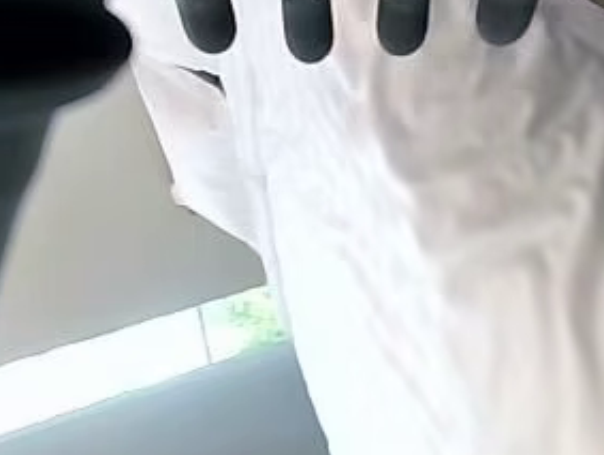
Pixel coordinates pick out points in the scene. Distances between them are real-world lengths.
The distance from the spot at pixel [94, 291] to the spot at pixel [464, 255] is 1.90 metres.
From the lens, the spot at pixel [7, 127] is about 0.07 metres away.
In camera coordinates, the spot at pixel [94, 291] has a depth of 2.12 metres.
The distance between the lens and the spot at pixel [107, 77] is 0.08 metres.
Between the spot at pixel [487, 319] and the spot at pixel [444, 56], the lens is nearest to the spot at pixel [487, 319].
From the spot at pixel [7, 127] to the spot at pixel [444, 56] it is 0.41 metres.
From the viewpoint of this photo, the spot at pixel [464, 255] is 0.38 metres away.
